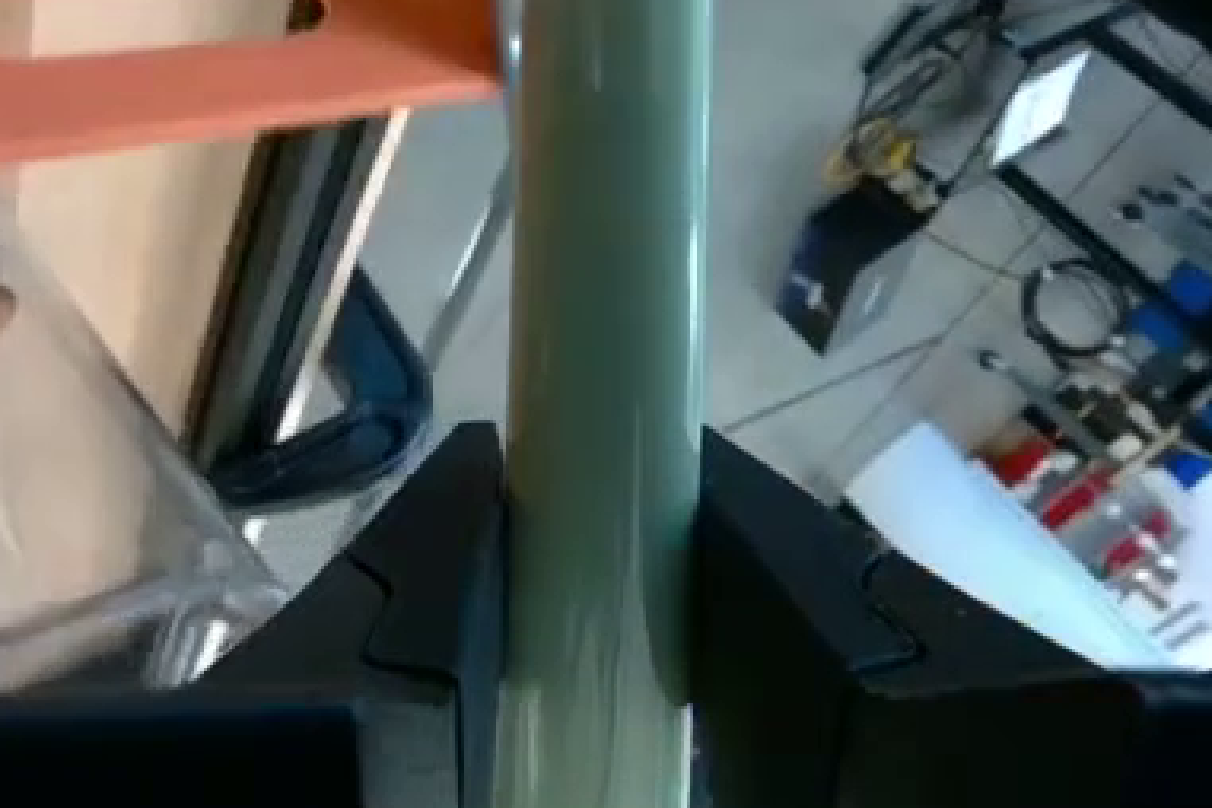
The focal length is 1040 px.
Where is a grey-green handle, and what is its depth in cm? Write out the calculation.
Pixel: (602, 310)
Opposite edges: (511, 412), (698, 418)
Span in pixels = sqrt((698 - 511)**2 + (418 - 412)**2) = 187 px
True span ~ 1.5 cm
Distance from the camera = focal length * true span / span in pixels = 1040 * 1.5 / 187 = 8.3 cm
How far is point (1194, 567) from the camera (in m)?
4.375
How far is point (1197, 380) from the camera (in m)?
2.568
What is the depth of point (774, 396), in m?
3.993
